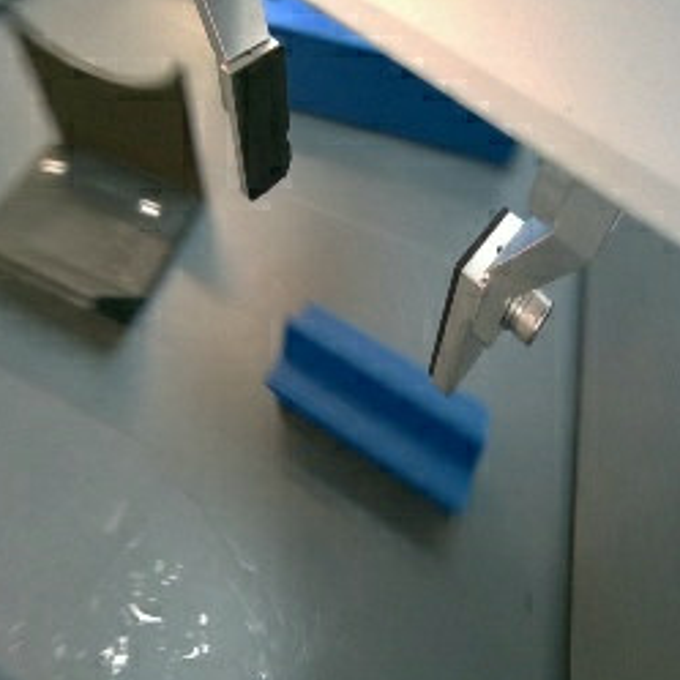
**Question:** In this photo, does the spot at pixel x=320, y=260 lie less than 100 mm from the point the shot was taken from? True or false?
**Answer:** false

**Question:** Which has more distance from the camera: the spot at pixel x=137, y=176 or the spot at pixel x=288, y=465?
**Answer:** the spot at pixel x=137, y=176

**Question:** What distance is the spot at pixel x=23, y=268 from the camera at?
**Answer:** approx. 211 mm

